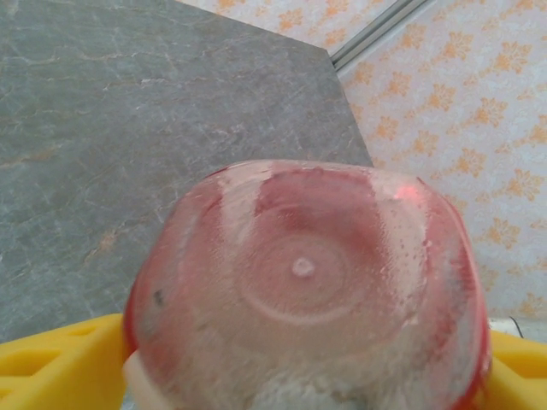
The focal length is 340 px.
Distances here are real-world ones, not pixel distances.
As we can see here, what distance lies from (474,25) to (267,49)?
0.379 meters

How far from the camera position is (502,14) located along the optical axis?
573 millimetres

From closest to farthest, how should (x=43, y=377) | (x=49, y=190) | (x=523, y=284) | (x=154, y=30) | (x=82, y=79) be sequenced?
(x=43, y=377) → (x=49, y=190) → (x=82, y=79) → (x=154, y=30) → (x=523, y=284)

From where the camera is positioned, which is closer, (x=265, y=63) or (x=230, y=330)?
(x=230, y=330)

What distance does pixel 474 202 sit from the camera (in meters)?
0.633

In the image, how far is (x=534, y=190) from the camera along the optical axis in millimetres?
564

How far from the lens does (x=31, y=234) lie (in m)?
0.286

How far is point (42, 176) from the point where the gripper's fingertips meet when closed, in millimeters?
305

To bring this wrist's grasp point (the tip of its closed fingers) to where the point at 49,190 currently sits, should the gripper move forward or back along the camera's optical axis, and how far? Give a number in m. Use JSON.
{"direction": "forward", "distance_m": 0.212}

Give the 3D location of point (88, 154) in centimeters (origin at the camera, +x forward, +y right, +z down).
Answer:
(34.0, -18.4, -5.2)

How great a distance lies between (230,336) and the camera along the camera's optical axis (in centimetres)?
6.1

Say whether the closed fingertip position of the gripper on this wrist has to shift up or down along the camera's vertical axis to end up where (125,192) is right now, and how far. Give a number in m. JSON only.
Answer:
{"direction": "up", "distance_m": 0.049}

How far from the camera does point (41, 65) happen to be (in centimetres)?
33.9

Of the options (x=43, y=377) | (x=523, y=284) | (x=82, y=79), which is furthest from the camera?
(x=523, y=284)

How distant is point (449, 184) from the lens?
0.662 m

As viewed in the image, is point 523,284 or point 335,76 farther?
point 335,76

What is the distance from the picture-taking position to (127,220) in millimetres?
343

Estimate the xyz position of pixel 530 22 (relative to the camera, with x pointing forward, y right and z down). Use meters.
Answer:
(0.548, 0.428, -0.300)

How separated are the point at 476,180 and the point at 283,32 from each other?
18.39 inches

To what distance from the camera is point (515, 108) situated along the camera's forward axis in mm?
572

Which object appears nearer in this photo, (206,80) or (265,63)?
(206,80)

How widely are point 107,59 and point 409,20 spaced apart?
1.957ft

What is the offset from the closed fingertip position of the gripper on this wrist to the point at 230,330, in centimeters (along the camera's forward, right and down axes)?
(-3.2, -0.8, -1.2)

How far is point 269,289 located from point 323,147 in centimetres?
57.4

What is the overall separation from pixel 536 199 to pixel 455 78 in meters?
0.262

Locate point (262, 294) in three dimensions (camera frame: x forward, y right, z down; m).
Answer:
(0.066, -0.001, 0.017)

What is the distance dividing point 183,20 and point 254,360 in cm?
54.5
